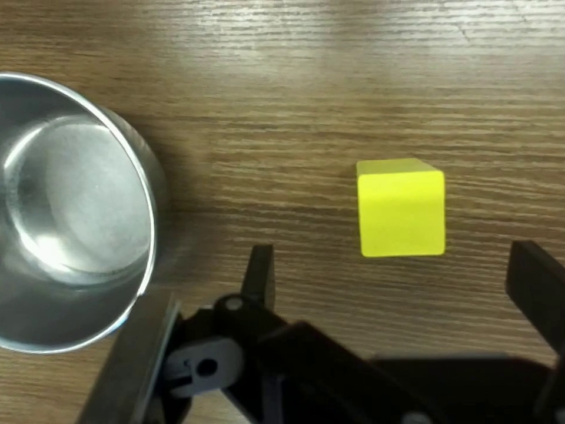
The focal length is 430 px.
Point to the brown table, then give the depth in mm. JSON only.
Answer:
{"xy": [292, 147], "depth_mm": 211}

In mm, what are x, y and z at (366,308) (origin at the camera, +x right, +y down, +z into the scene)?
(44, 50, 220)

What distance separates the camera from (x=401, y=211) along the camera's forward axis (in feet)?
0.479

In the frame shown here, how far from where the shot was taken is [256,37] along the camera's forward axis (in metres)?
0.205

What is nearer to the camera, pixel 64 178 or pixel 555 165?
pixel 555 165

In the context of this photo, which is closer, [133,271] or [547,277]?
[547,277]

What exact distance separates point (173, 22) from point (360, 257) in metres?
0.145

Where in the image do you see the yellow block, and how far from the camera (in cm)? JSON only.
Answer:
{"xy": [402, 215], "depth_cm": 14.6}

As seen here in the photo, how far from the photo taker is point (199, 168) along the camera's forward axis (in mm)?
222

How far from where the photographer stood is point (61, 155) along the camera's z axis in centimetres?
23.1

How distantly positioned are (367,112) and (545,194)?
92mm

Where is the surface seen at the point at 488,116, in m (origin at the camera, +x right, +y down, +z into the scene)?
(0.095, -0.044, 0.193)

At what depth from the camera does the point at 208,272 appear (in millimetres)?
232

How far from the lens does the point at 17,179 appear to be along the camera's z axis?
0.236m

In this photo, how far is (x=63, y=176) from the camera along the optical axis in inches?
9.18

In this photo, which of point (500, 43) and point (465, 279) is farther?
point (465, 279)

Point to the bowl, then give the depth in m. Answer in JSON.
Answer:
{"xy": [51, 212], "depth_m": 0.238}

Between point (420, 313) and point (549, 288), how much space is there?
0.094 meters

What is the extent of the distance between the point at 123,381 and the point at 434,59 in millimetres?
178

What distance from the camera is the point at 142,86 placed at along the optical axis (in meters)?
0.219
